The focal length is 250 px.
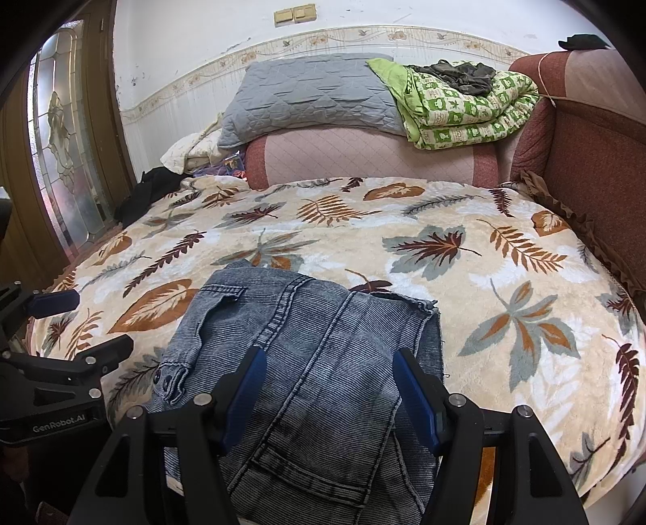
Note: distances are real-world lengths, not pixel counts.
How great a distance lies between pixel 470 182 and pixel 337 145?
40.4 cm

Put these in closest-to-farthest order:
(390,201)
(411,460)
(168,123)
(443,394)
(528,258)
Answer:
(443,394), (411,460), (528,258), (390,201), (168,123)

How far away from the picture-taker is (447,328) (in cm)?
22.8

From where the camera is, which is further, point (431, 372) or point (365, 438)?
point (431, 372)

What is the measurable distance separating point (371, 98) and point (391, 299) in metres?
0.618

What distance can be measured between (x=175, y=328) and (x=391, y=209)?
42.1 cm

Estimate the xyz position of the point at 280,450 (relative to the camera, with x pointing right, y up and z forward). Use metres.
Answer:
(-0.026, -0.091, 0.113)

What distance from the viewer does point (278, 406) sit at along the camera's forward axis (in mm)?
135

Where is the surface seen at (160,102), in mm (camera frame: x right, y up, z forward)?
(-872, 951, 801)

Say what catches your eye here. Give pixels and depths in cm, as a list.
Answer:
- plush cream blanket (464, 225): 38.4 cm
- pants (306, 363): 15.7 cm

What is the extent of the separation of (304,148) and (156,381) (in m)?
0.699

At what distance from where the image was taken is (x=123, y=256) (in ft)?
1.450

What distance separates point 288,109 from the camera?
0.589 m

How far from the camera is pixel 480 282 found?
0.272 m

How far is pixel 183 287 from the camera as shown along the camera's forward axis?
1.084 ft

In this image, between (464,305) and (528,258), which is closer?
(464,305)

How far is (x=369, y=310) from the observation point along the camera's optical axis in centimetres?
18.3

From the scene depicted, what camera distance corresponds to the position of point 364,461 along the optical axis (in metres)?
0.115
